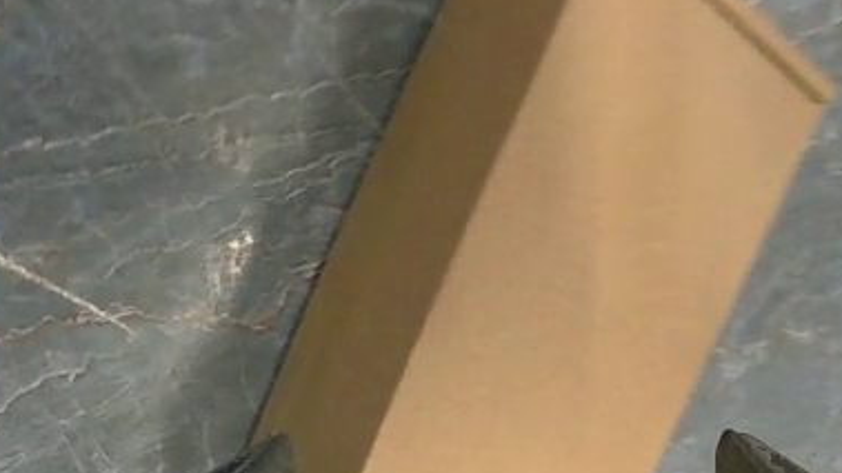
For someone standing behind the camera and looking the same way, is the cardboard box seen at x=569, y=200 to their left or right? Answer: right
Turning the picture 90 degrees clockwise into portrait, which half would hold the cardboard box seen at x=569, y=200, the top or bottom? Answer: bottom
